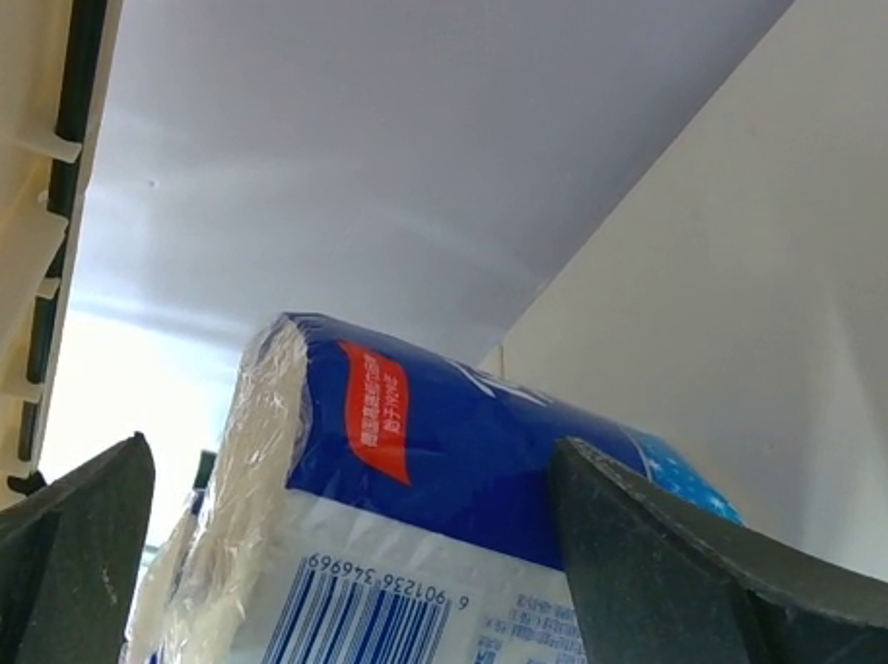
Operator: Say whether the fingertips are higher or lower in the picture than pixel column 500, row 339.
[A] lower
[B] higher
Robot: A
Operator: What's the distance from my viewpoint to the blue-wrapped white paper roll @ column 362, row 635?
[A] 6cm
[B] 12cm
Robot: B
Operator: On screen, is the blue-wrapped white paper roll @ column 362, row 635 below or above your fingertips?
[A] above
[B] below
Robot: B
